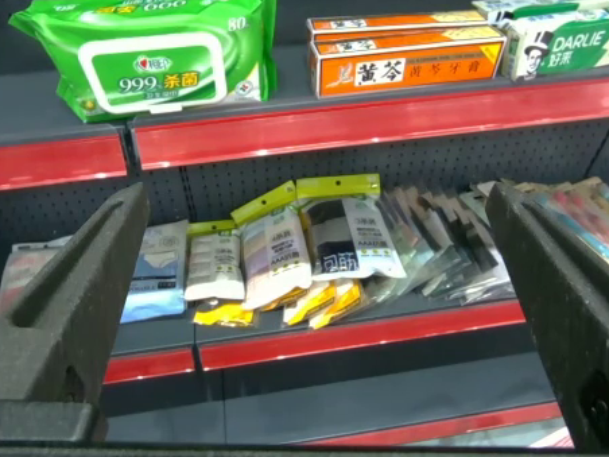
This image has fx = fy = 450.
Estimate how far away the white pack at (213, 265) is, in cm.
76.5
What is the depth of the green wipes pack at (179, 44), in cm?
37.8
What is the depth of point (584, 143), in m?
0.905
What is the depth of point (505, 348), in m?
1.030
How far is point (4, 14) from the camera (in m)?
0.584
